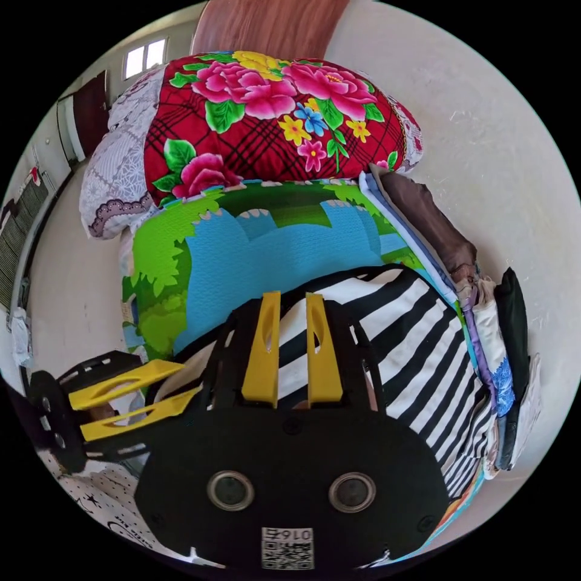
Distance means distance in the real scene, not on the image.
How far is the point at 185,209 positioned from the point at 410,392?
602mm

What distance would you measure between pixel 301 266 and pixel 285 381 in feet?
0.65

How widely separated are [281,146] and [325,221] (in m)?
0.21

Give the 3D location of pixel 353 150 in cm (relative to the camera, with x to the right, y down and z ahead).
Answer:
(18.5, -44.3, 38.5)

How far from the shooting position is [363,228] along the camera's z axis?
1.325 ft

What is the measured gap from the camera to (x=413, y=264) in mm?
410

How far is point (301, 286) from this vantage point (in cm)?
29.4

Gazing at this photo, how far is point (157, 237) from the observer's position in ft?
0.88

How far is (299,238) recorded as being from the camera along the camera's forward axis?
336 mm

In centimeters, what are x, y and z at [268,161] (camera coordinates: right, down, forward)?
(-5.5, -30.2, 31.1)

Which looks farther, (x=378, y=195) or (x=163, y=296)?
(x=378, y=195)

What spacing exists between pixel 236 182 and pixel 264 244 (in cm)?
17.9

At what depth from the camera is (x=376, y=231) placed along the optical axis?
41.6 cm

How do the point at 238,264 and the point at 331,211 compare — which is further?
the point at 331,211

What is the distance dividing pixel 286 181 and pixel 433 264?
0.47m

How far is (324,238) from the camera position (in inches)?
13.97

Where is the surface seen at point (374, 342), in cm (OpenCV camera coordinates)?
(14.7, 8.2, 27.8)

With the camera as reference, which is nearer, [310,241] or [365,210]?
[310,241]

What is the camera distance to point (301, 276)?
0.30m

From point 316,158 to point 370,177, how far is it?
0.21 meters

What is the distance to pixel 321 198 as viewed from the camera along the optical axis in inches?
15.91

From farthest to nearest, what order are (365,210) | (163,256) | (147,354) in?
(365,210) > (163,256) > (147,354)

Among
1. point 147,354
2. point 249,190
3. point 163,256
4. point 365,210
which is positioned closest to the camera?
point 147,354
